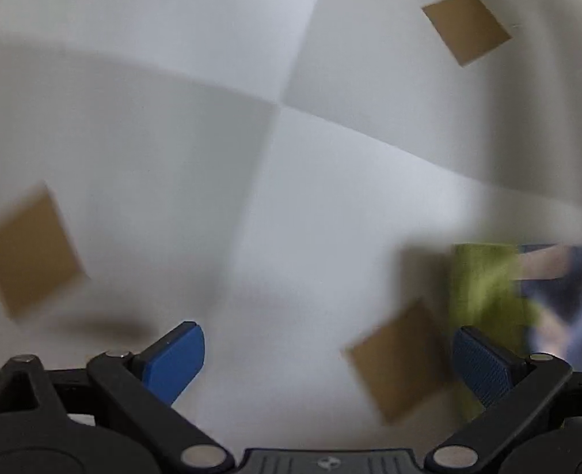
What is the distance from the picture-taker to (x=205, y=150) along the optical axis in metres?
0.176

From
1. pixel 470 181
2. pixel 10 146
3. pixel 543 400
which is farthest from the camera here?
pixel 470 181

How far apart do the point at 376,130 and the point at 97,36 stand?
0.140 m

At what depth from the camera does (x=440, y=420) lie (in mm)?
181

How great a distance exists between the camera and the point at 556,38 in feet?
0.668

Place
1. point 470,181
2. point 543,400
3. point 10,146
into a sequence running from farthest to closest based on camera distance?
point 470,181
point 10,146
point 543,400

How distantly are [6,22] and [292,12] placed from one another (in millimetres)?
151

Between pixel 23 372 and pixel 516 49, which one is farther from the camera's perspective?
pixel 516 49

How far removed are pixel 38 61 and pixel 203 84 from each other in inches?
3.34

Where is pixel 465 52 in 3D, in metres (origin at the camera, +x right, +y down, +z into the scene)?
(0.096, -0.103, 0.210)

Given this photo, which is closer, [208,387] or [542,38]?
[208,387]

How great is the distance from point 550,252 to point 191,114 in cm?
17.6

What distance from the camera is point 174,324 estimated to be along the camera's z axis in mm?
171

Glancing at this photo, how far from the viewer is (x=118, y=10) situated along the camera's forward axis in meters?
0.173

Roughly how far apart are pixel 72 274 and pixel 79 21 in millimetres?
119

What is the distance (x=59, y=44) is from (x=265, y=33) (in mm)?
100

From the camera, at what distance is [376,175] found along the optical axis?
7.46 inches

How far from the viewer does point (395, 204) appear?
0.623ft

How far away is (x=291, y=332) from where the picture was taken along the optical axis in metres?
0.178

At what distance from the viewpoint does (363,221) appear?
18.7 cm

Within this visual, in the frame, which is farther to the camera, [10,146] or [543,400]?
[10,146]

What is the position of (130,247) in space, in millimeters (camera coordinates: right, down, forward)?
(-67, 5, 169)

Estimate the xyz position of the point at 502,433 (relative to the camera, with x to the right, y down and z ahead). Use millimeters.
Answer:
(36, 35, 63)
